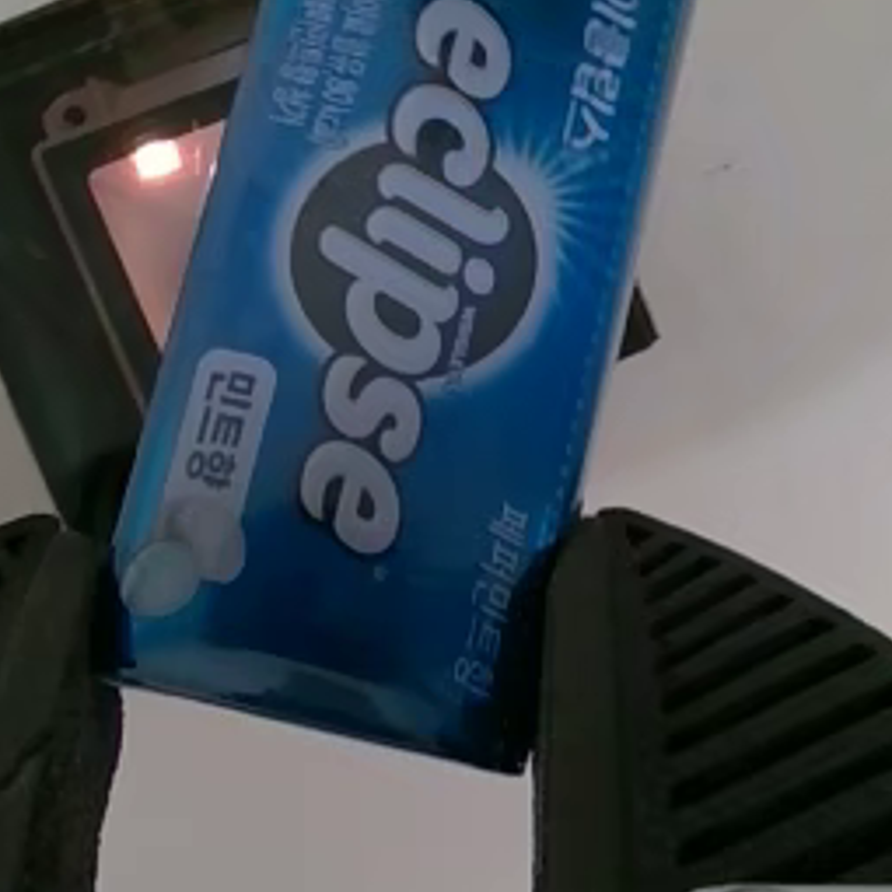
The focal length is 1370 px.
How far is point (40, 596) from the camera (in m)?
0.112
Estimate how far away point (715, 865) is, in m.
0.080
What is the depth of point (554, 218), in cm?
11.8
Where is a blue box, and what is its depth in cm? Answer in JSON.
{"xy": [351, 505], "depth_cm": 11.6}
